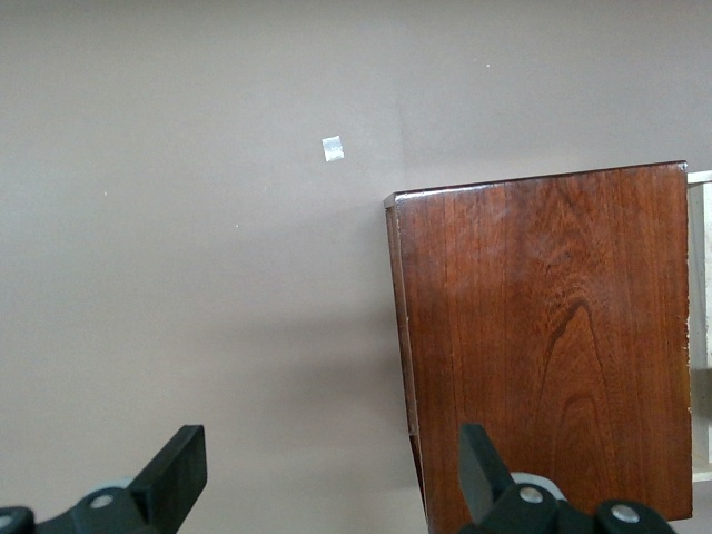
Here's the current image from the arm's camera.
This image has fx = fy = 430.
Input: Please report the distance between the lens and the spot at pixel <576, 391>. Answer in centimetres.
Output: 39.6 cm.
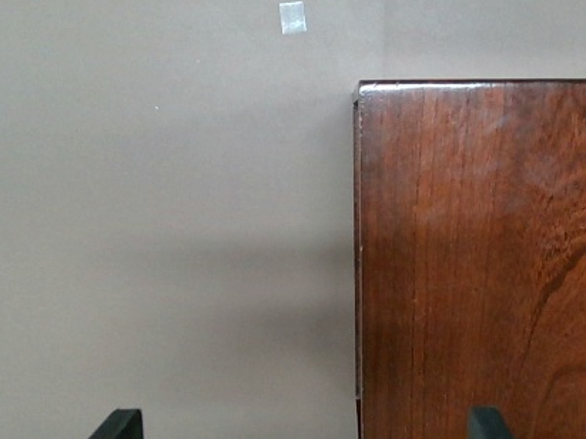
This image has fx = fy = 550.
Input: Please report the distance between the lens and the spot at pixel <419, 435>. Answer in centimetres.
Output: 40.0 cm.
